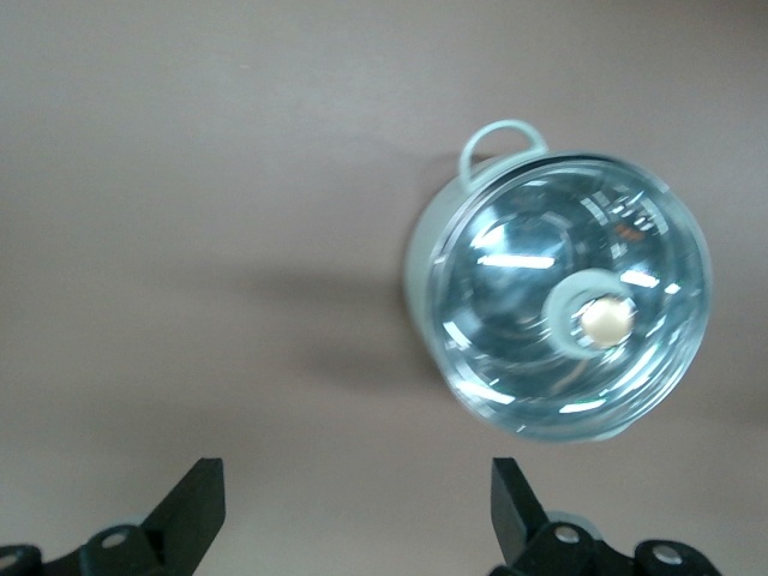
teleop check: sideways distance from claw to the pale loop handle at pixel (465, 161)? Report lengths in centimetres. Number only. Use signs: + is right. +7.2
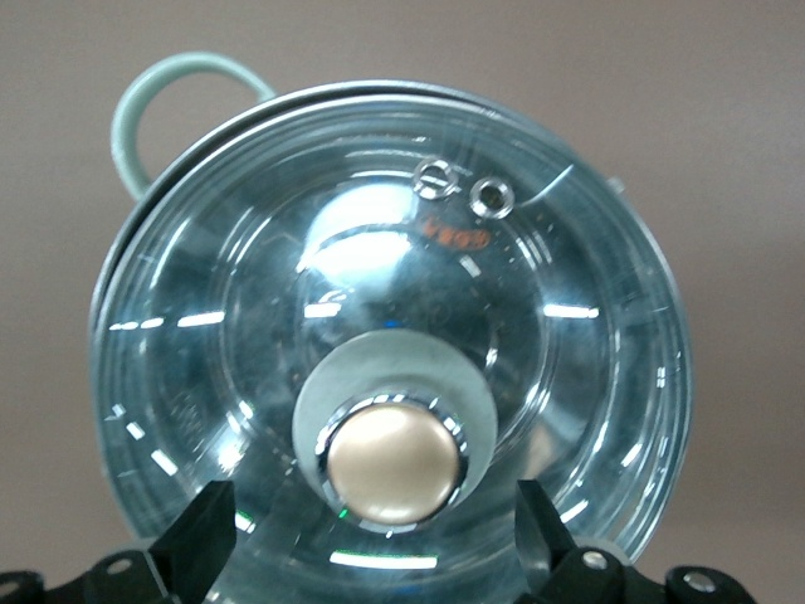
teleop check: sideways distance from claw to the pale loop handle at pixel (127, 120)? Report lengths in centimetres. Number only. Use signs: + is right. -10.1
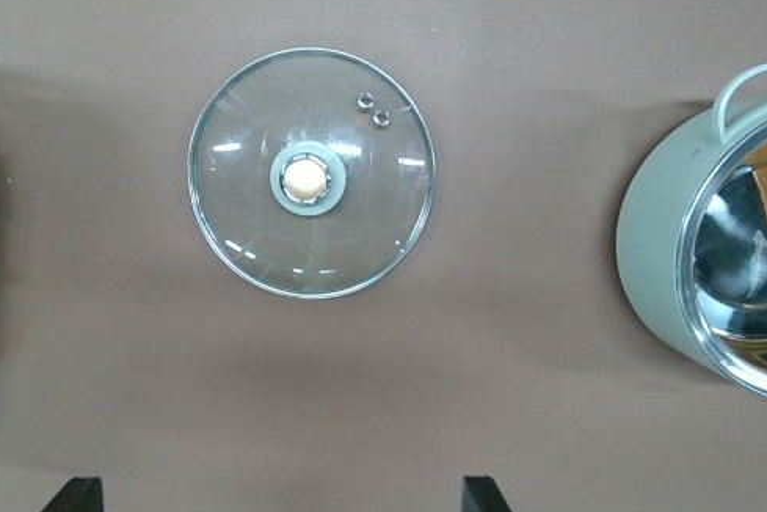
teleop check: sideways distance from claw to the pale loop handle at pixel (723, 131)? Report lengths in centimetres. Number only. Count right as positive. +30.8
